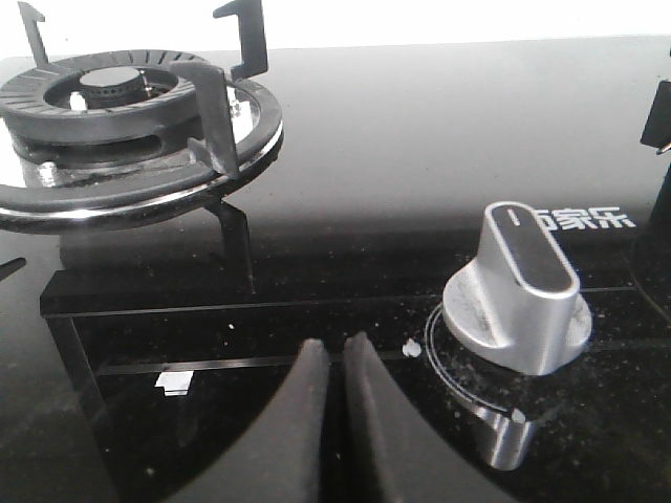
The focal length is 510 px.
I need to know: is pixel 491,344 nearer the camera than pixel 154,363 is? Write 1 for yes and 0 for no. 1
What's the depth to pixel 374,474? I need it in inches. Roughly 2.5 in.
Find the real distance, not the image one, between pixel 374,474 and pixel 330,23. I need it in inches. Roughly 21.9 in.
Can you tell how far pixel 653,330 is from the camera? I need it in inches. Roughly 6.6 in.
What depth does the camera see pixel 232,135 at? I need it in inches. Roughly 8.9 in.
